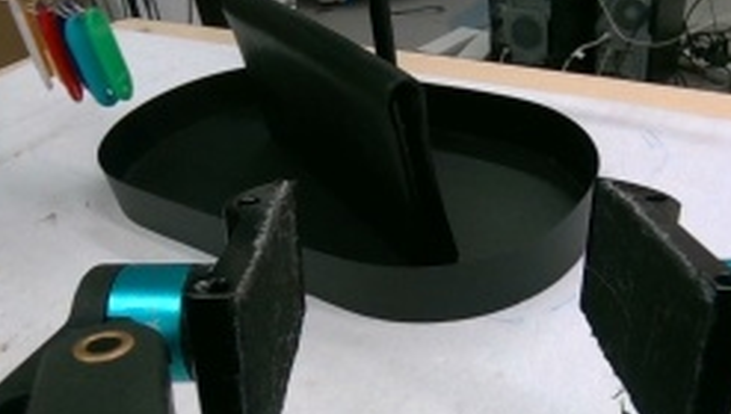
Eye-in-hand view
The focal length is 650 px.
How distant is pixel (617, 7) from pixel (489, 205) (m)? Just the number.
1.500
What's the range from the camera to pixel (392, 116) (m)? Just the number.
0.239
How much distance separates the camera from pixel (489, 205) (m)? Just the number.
0.326
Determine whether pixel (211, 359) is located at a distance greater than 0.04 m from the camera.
Yep
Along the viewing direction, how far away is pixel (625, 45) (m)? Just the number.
1.651
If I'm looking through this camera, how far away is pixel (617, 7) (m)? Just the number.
1.624
